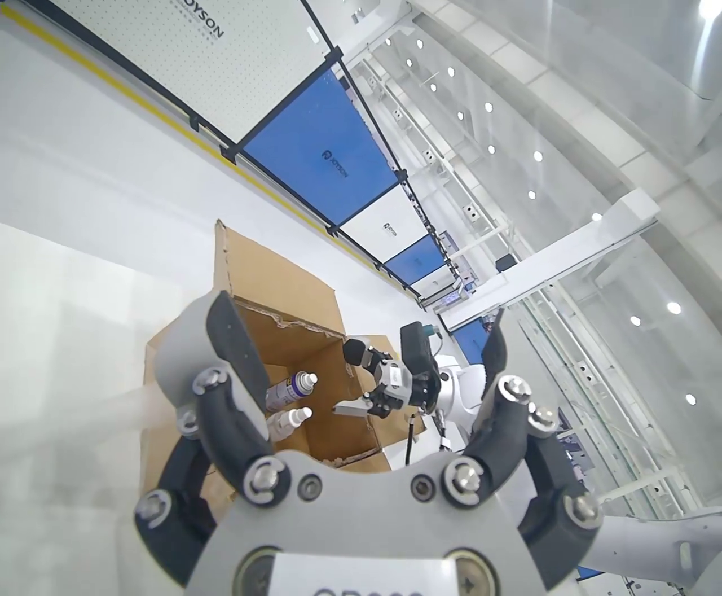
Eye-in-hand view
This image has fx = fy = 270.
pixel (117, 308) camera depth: 0.4 m.
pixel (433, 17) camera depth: 5.9 m.
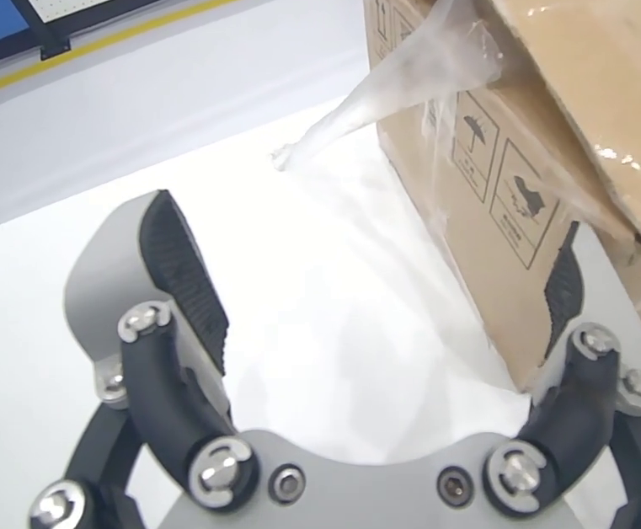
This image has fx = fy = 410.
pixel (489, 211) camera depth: 0.2 m.
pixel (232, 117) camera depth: 1.4 m.
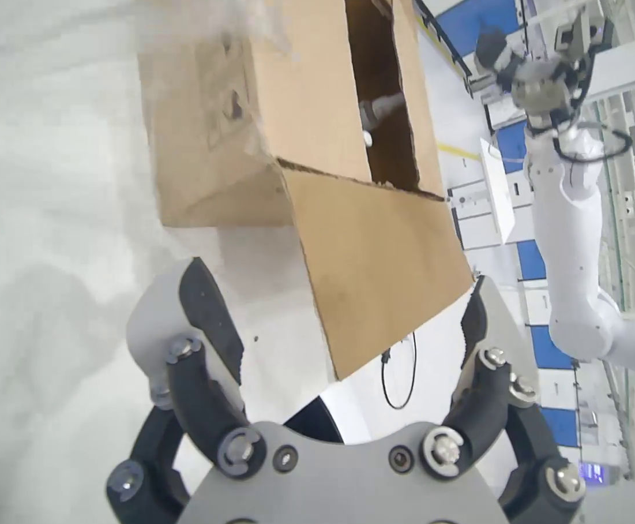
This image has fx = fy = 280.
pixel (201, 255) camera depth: 0.3 m.
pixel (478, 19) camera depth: 3.0 m.
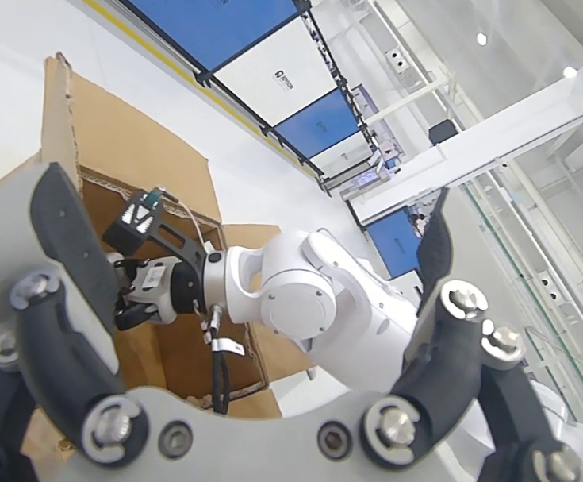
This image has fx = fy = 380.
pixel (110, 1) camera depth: 2.1 m.
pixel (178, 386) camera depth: 0.5 m.
